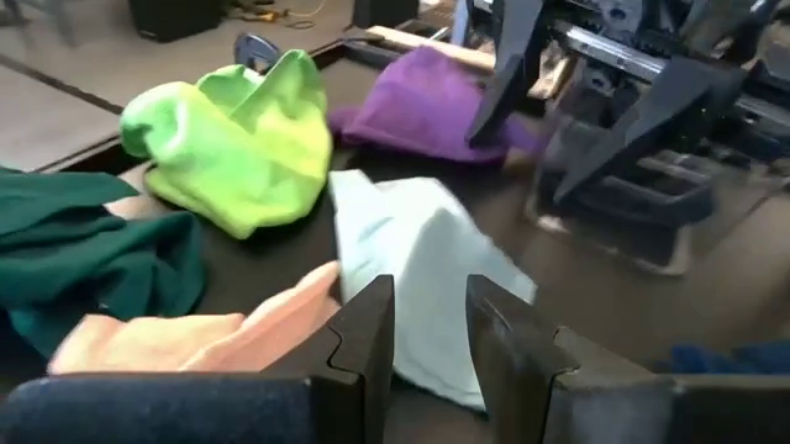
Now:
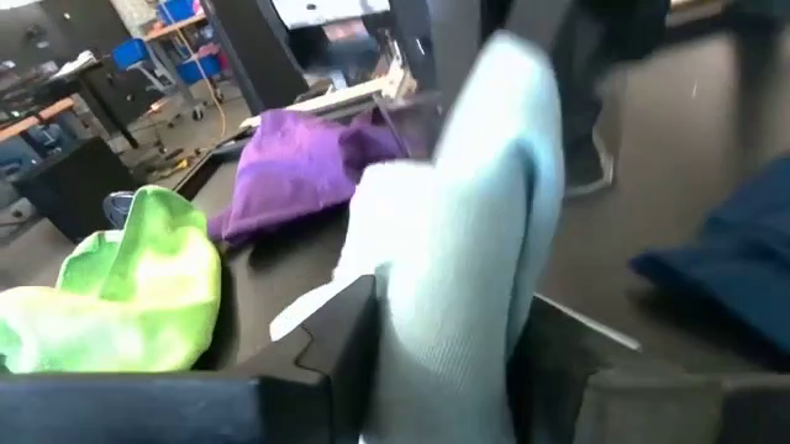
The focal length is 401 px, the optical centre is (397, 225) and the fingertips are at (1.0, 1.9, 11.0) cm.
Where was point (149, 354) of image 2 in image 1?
[266, 196]
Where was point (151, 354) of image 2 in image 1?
[267, 196]
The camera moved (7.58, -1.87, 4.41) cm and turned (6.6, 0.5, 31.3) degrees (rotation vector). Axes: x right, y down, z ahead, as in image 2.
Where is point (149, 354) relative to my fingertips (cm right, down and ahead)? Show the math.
Same point in image 1: (266, 196)
Lens distortion: small
Without the rotation = (266, 196) rotated by (-6.6, -0.5, -31.3) degrees = (278, 314)
Shift in x = 278 - 149 = 129 px
Pixels from centre = 278 - 397 = -119 px
Depth = (focal length · move right - pixels from centre · move ahead) / shift = (401 · 7.58 - (-119) · 4.41) / 129 = (3039.58 - (-524.79)) / 129 = 3564.37 / 129 = 27.6 cm
Right of the camera ≈ -17.3 cm
Down from the camera ≈ 9.0 cm
Offset = (right, down, depth) - fingertips = (-17.3, 9.0, 27.6) - (1.0, 1.9, 11.0) = (-18.3, 7.1, 16.6) cm
If I closed now, would that point be between the fingertips? no
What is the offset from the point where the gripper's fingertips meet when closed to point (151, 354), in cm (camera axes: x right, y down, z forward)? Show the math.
Same point in image 1: (267, 196)
Lens distortion: small
Without the rotation = (267, 196) rotated by (-6.6, -0.5, -31.3) degrees = (278, 313)
Shift in x = 278 - 151 = 127 px
Pixels from centre = 278 - 397 = -119 px
Depth = (focal length · move right - pixels from centre · move ahead) / shift = (401 · 7.58 - (-119) · 4.41) / 127 = (3039.58 - (-524.79)) / 127 = 3564.37 / 127 = 28.1 cm
Right of the camera ≈ -17.5 cm
Down from the camera ≈ 9.1 cm
Offset = (right, down, depth) - fingertips = (-17.5, 9.1, 28.1) - (1.0, 1.9, 11.0) = (-18.5, 7.2, 17.1) cm
If I closed now, would that point be between the fingertips? no
